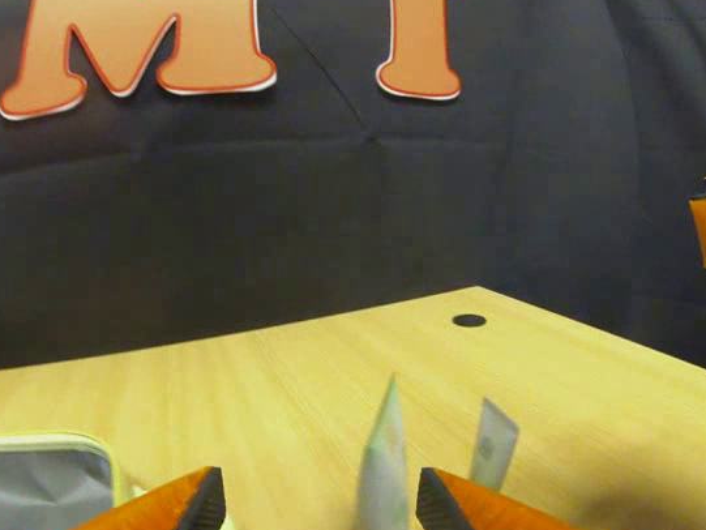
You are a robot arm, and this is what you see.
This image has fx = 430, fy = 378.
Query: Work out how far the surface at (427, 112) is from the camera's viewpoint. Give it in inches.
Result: 25.0 inches
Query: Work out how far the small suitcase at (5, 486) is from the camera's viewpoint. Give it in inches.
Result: 8.3 inches
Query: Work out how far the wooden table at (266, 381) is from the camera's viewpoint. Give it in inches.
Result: 18.9 inches
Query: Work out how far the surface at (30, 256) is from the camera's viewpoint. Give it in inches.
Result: 18.2 inches
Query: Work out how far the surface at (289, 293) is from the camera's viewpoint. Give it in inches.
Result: 25.4 inches
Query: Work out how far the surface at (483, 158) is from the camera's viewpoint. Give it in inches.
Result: 27.7 inches
